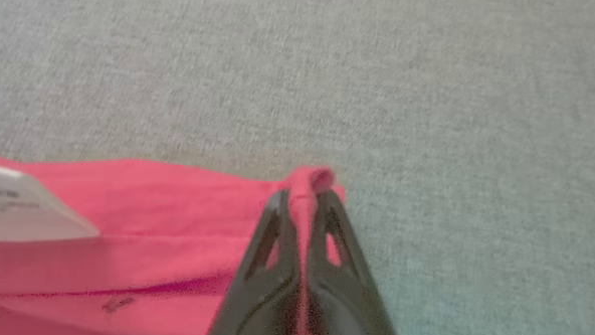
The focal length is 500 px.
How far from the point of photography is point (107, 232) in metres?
0.145

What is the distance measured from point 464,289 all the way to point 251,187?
0.074 m

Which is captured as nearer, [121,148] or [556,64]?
[121,148]

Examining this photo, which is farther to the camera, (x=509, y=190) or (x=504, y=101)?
(x=504, y=101)

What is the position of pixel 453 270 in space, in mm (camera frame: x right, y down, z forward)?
(50, 33, 159)

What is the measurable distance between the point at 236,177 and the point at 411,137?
69 mm

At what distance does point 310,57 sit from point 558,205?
0.355 feet

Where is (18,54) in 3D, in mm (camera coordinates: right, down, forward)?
(-116, -47, 205)

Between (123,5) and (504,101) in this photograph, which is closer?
(504,101)

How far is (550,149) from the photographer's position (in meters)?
0.183

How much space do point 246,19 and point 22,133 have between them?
3.96 inches

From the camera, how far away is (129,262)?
14.2 centimetres

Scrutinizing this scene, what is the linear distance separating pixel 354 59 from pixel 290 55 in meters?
0.026

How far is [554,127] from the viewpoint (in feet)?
0.618

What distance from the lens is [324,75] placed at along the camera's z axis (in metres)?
0.198

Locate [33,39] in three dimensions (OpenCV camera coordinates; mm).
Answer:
(-112, -54, 209)

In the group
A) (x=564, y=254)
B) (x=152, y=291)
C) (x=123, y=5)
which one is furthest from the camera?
(x=123, y=5)

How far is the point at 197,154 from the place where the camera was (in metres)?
0.178

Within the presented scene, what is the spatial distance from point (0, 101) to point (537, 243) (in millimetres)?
203

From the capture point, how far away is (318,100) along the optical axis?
192 mm

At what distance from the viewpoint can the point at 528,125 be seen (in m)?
0.188

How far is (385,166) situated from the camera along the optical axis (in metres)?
0.177

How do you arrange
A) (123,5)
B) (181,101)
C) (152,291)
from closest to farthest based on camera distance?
(152,291) < (181,101) < (123,5)
